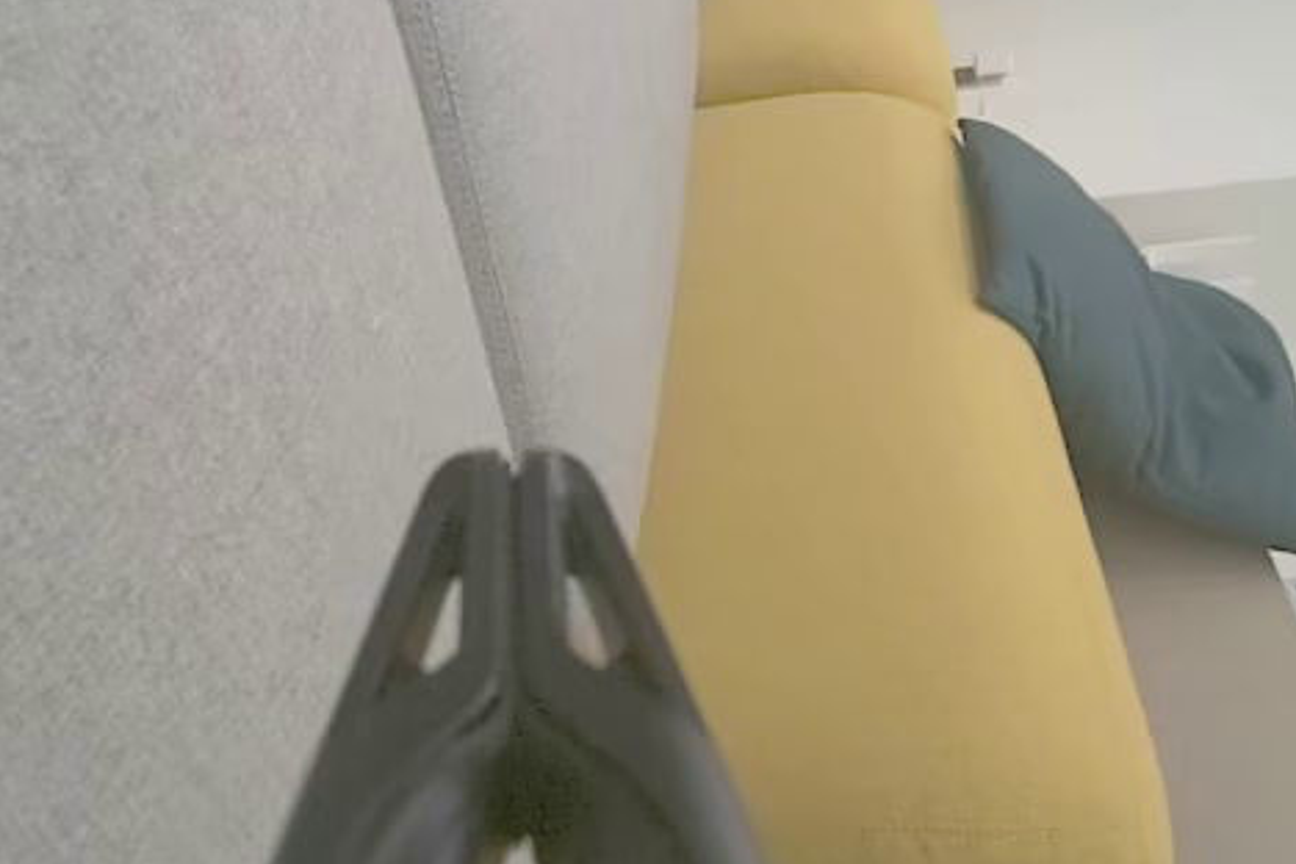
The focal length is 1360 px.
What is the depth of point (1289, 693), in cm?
115.2
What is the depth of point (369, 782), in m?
0.073
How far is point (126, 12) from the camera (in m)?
0.239
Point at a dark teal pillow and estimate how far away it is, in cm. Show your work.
Location: (1147, 358)
Opposite edges: (1035, 148), (1256, 548)
Apparent size = sqrt((1256 - 1035)^2 + (548 - 148)^2) = 457 px
Physical size ≈ 46.3 cm
Distance = focal length * physical size / apparent size = 1360 * 46.3 / 457 = 137.8 cm
